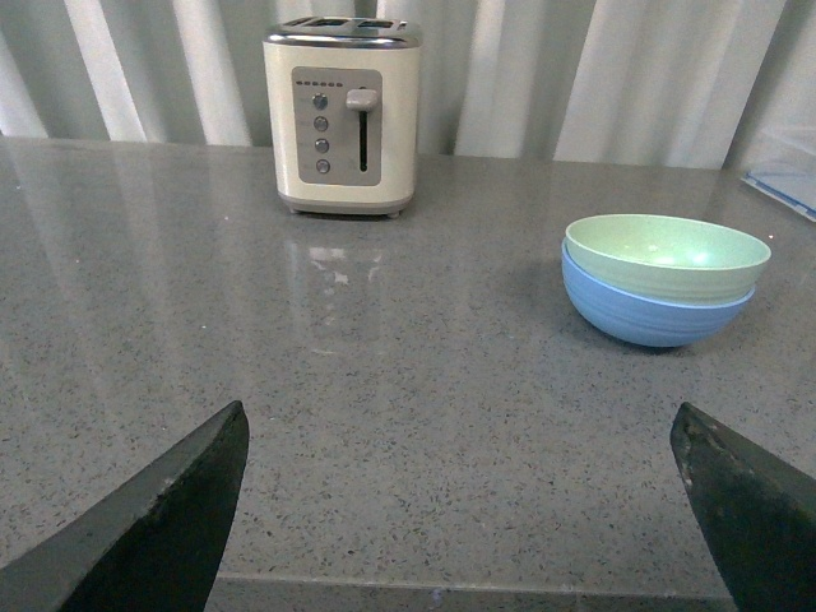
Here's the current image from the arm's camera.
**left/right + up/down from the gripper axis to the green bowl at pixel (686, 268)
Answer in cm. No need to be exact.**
Move the gripper 16 cm right and 6 cm down.

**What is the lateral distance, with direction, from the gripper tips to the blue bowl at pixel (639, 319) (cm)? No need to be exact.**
15 cm right, approximately.

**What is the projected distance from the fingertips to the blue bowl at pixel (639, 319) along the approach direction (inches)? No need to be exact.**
9 in more.

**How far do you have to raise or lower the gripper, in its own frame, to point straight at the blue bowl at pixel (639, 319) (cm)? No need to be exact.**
The up/down move of the end effector in its own frame that lines it up with the blue bowl at pixel (639, 319) is 11 cm down.

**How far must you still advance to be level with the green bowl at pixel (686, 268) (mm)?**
That'd be 207 mm.

